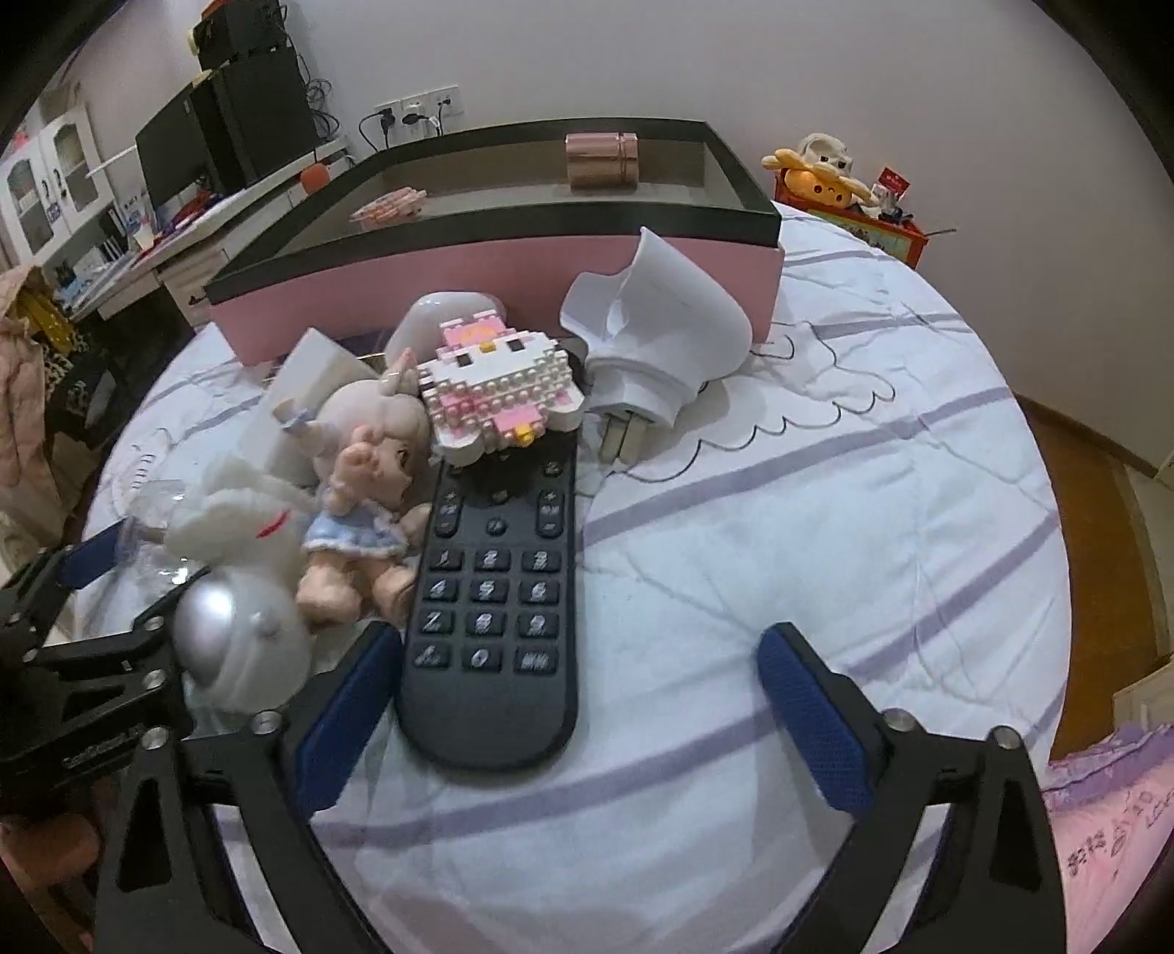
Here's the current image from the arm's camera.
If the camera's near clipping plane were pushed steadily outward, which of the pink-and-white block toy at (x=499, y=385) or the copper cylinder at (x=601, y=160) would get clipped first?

the pink-and-white block toy

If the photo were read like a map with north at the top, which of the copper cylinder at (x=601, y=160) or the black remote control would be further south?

the black remote control

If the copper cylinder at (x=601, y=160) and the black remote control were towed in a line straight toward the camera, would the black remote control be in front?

yes

